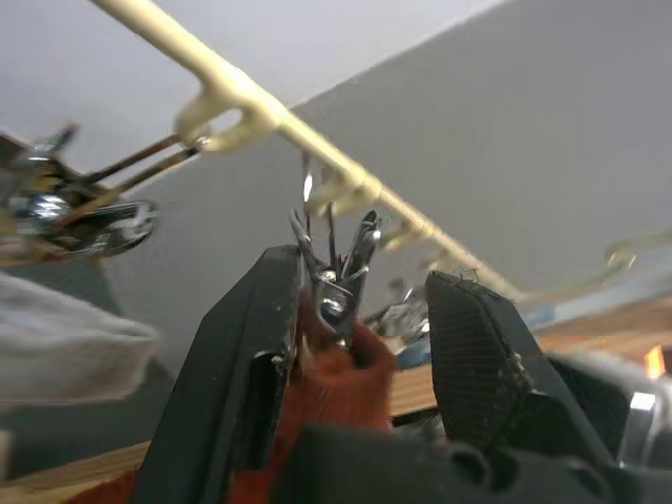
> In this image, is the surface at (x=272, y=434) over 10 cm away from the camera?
No.
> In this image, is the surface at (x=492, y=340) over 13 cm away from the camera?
No.
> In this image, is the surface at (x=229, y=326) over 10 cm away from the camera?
No.
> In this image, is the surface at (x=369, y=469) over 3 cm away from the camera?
Yes.
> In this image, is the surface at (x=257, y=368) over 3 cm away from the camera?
Yes.
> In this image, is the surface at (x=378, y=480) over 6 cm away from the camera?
No.
